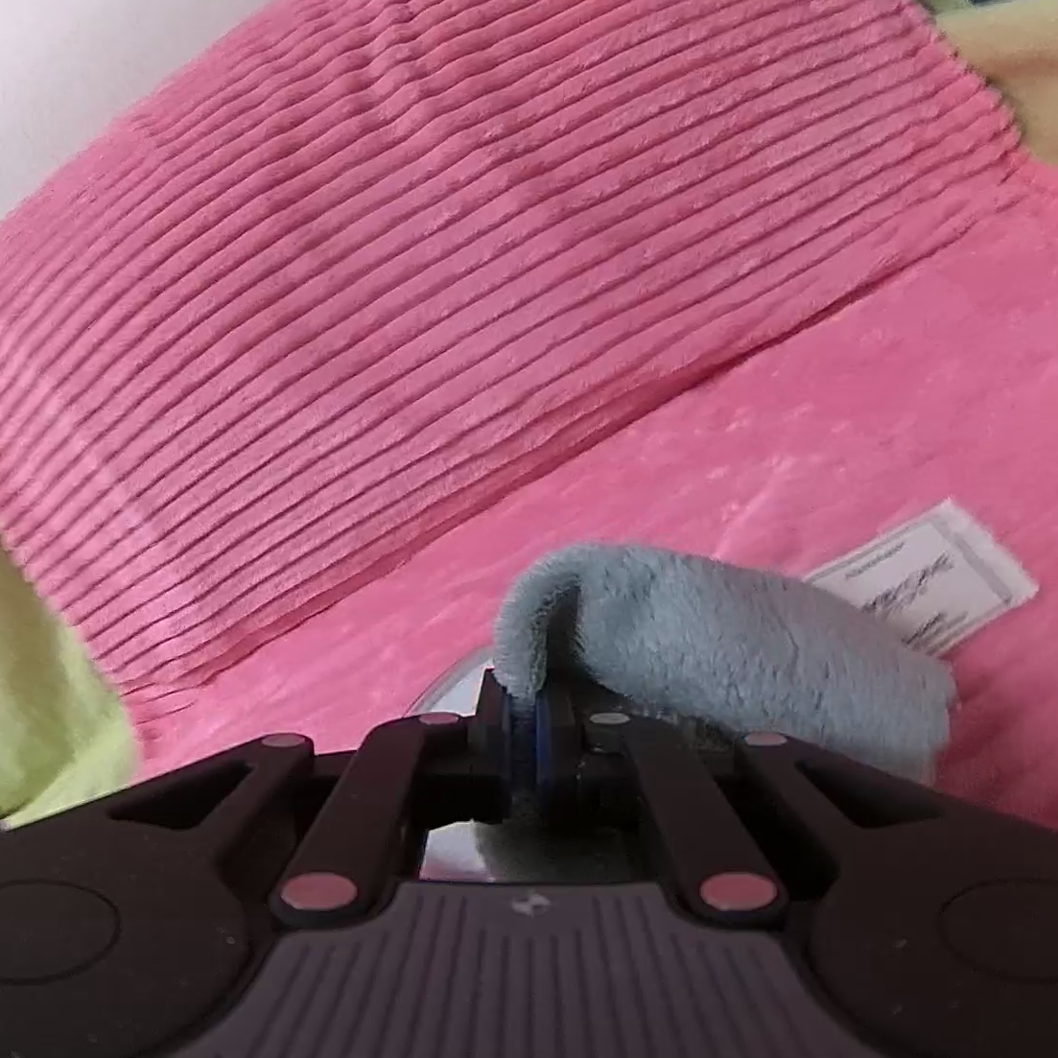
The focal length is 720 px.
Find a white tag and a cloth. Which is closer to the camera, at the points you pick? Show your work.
White tag: pixel (934, 579), depth ≈ 22.3 cm
Cloth: pixel (732, 649), depth ≈ 12.3 cm
Depths: 12.3 < 22.3
Closer to the camera: cloth
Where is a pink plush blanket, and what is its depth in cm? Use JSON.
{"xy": [460, 268], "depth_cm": 43.2}
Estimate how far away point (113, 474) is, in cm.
46.4
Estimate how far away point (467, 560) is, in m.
0.441
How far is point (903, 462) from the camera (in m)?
0.280
